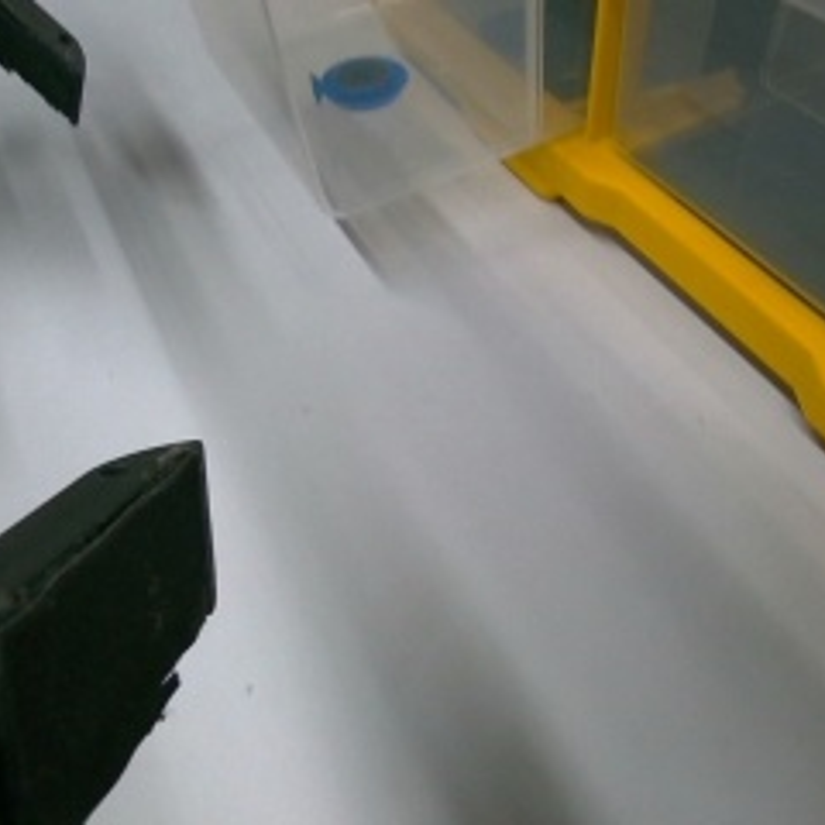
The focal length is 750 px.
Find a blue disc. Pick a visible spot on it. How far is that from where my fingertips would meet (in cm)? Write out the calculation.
Where the fingertips would meet: pixel (549, 456), depth ≈ 11.2 cm
Blue disc: pixel (362, 84), depth ≈ 18.7 cm
Ahead = object depth - fingertip depth = 18.7 - 11.2 = 7.5 cm
Right of the fingertips ≈ -4.1 cm
Down from the fingertips ≈ -8.9 cm
Straight-line distance = √(ahead² + right² + down²) = √(7.5² + (-4.1)² + (-8.9)²) = 12.3 cm
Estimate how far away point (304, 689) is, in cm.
15.6
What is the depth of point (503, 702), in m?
0.153
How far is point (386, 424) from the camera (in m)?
0.198
